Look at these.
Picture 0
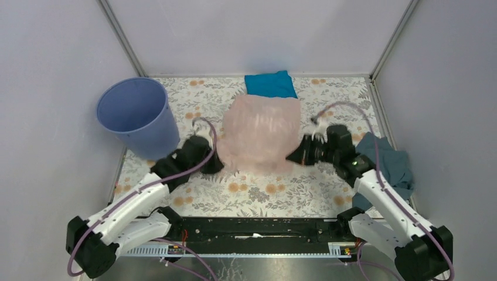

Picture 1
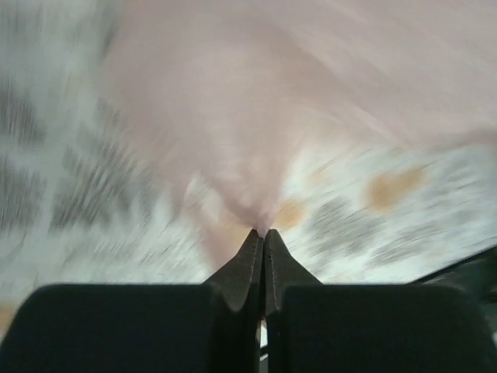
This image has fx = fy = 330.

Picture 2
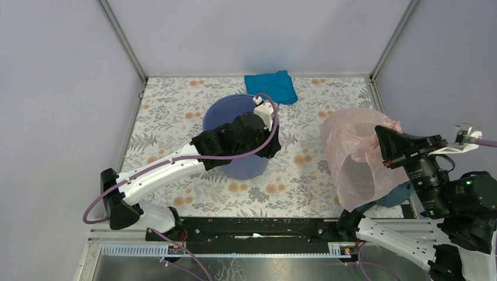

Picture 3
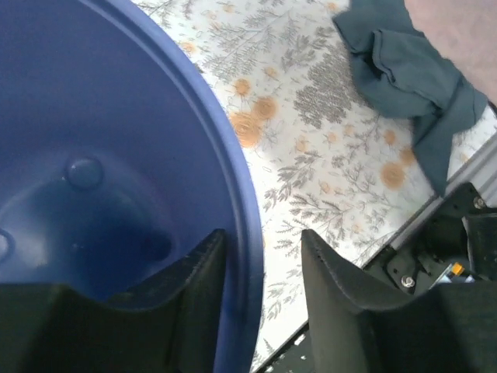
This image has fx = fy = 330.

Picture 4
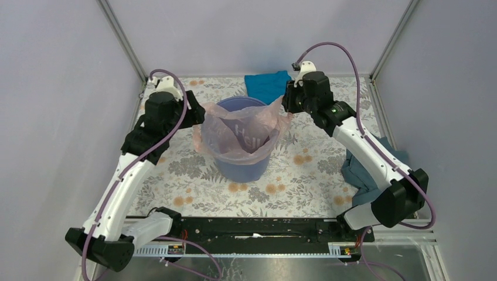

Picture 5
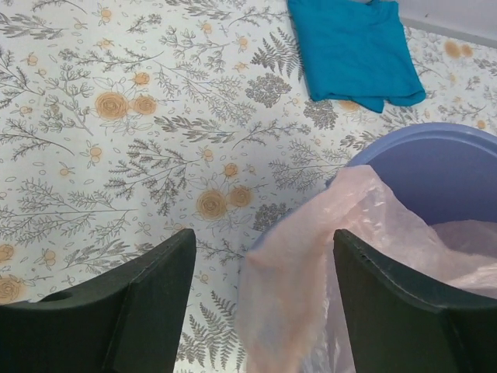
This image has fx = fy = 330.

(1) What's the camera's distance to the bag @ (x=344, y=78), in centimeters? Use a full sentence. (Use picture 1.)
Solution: The bag @ (x=344, y=78) lies at roughly 29.7 cm from the camera.
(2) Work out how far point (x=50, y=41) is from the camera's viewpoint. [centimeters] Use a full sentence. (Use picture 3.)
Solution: The photo places point (x=50, y=41) at a depth of 14.6 cm.
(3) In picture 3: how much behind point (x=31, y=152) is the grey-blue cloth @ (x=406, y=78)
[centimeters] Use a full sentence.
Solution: Along the viewing axis, the grey-blue cloth @ (x=406, y=78) lies beyond point (x=31, y=152) by 25.2 cm.
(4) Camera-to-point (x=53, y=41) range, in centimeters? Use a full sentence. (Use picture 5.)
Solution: Measured from the camera, point (x=53, y=41) is 44.6 cm away.
